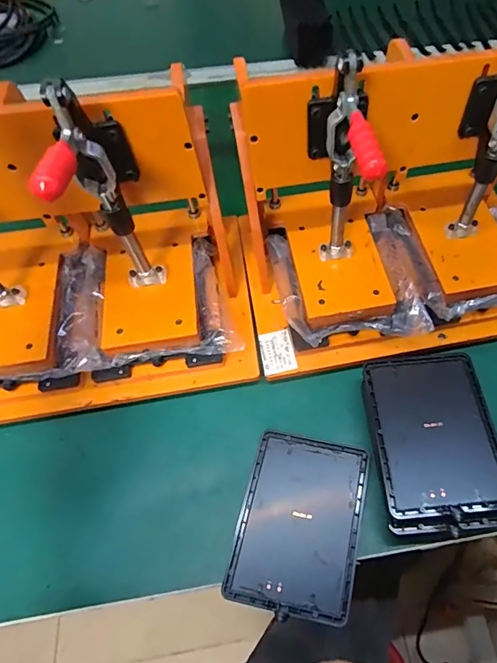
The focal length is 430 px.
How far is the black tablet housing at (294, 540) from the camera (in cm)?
42.6
